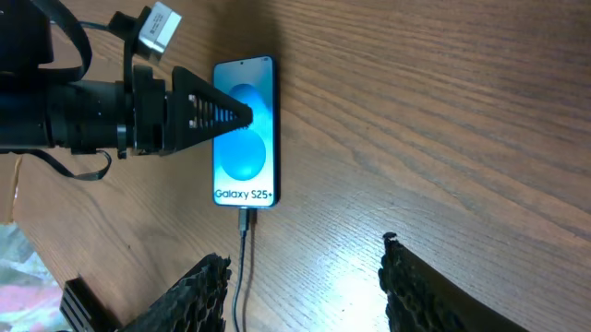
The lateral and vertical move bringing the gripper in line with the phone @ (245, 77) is 5.2cm to the left and 2.4cm up.
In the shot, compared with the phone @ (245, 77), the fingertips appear lower.
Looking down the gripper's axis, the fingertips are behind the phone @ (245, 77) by 25.6cm.
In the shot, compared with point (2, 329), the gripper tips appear higher.
